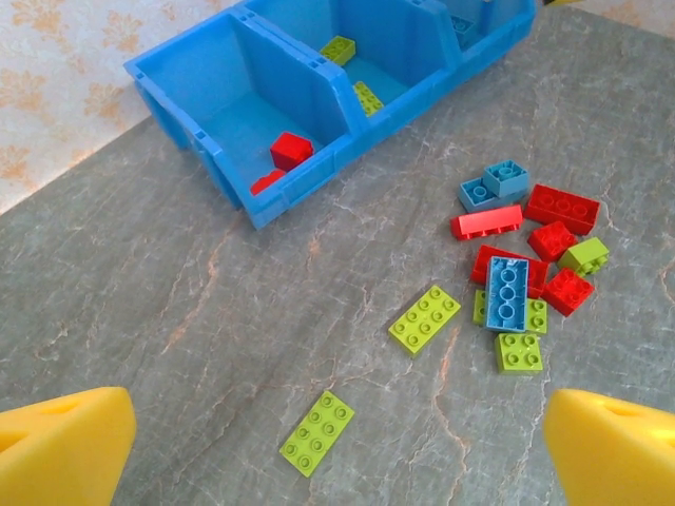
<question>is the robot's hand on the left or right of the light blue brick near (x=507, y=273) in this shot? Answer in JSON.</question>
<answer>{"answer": "left"}</answer>
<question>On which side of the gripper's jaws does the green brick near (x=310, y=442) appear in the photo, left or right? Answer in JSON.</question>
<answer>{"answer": "left"}</answer>
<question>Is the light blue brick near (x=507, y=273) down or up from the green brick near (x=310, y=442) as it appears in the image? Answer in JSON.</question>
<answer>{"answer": "up"}</answer>
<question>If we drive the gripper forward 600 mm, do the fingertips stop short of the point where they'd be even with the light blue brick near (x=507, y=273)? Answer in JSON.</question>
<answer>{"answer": false}</answer>
